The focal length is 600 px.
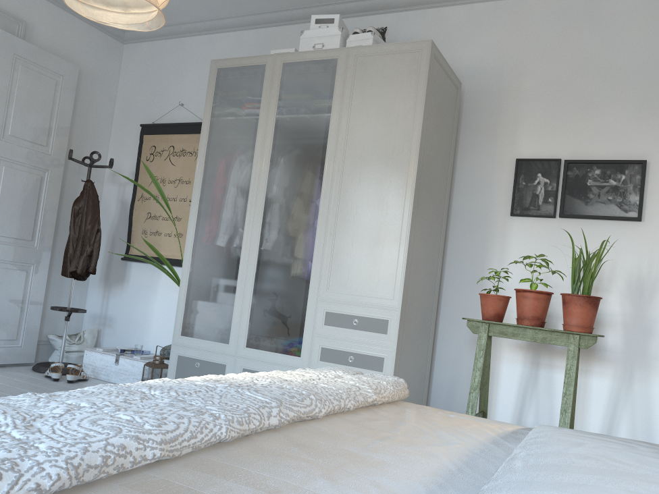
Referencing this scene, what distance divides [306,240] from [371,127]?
8.95 ft

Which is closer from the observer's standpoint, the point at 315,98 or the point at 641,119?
the point at 641,119

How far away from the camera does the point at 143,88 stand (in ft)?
16.5

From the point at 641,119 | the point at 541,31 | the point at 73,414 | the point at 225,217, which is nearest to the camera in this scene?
the point at 73,414

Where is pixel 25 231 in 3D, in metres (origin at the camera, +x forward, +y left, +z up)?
(4.39, 2.24, 0.12)

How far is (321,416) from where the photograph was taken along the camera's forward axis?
1.13m

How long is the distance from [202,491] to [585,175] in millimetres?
3200

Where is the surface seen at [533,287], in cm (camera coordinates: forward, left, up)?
(293, -100, -20)

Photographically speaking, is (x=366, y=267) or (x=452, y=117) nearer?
(x=366, y=267)

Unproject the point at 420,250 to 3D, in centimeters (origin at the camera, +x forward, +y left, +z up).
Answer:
(322, -49, -2)

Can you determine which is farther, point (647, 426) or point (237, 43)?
point (237, 43)

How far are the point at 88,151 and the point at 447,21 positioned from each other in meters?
3.02

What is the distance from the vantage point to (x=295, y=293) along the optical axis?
601cm

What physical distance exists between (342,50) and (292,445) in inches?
110

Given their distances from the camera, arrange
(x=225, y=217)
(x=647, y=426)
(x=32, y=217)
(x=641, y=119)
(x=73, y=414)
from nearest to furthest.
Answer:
(x=73, y=414) < (x=647, y=426) < (x=641, y=119) < (x=32, y=217) < (x=225, y=217)

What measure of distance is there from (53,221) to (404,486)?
14.5 feet

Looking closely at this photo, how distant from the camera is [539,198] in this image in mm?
3478

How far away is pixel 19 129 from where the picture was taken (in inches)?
169

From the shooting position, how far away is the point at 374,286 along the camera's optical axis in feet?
10.1

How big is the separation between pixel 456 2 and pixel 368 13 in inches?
24.2

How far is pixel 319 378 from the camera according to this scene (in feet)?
4.64

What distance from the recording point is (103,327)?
4898mm

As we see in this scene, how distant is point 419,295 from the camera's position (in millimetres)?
3258
